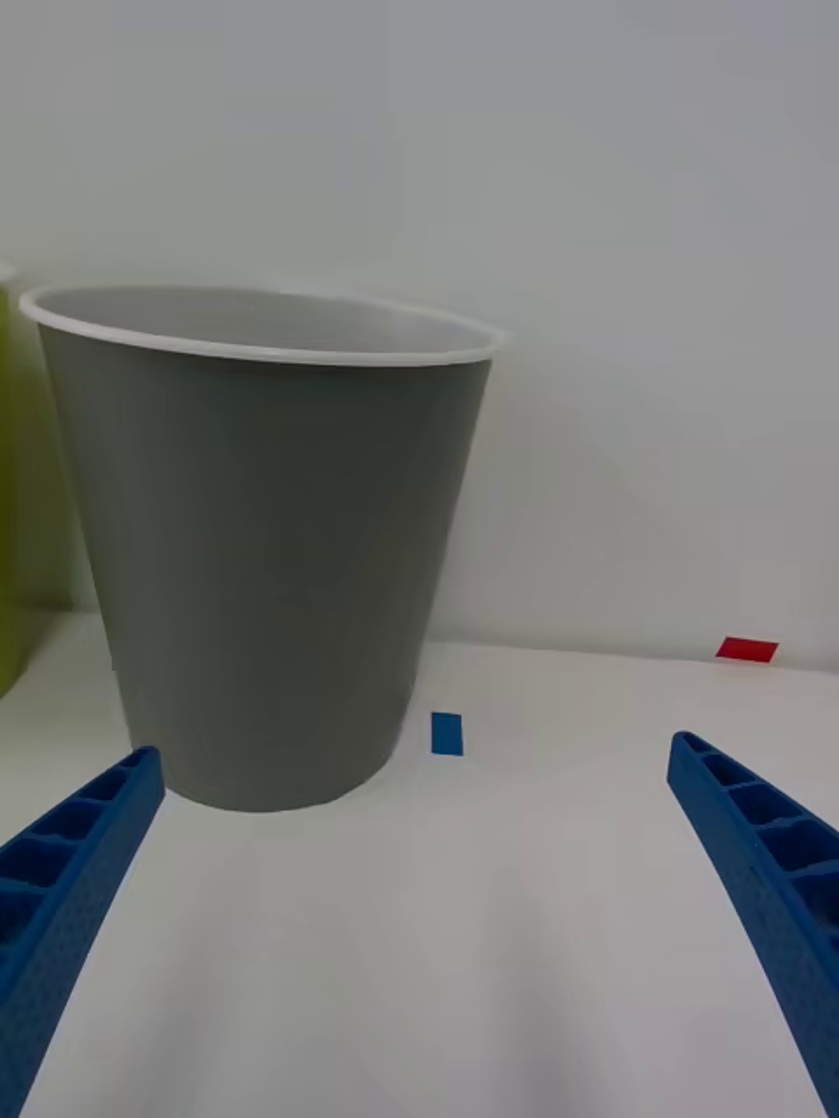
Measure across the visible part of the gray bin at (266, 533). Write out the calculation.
True span: about 28.3 cm
Edge pixels: (225, 808), (262, 292)
Span in pixels = sqrt((262 - 225)^2 + (808 - 292)^2) = 517 px
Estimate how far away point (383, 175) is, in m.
0.367
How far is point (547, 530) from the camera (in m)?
0.476
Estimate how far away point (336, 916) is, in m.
0.295
